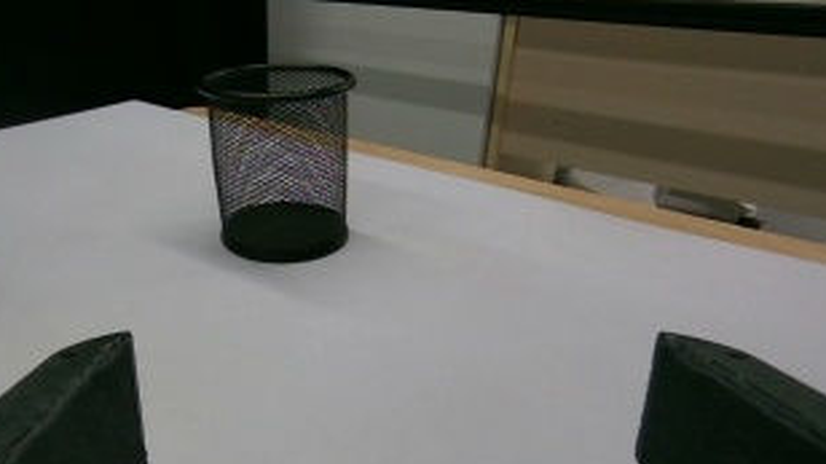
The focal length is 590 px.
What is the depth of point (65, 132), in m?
0.579
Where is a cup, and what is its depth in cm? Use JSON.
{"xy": [277, 103], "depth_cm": 30.0}
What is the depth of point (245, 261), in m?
0.353
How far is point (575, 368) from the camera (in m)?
0.266
